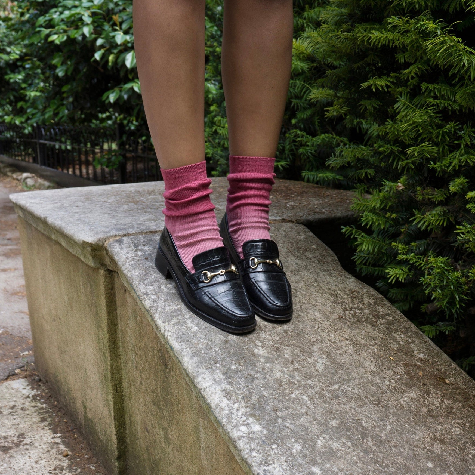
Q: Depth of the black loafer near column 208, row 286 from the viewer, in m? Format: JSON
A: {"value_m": 1.36}
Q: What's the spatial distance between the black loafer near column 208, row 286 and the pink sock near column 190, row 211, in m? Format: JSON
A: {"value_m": 0.13}
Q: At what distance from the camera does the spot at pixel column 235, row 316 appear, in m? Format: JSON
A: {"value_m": 1.33}
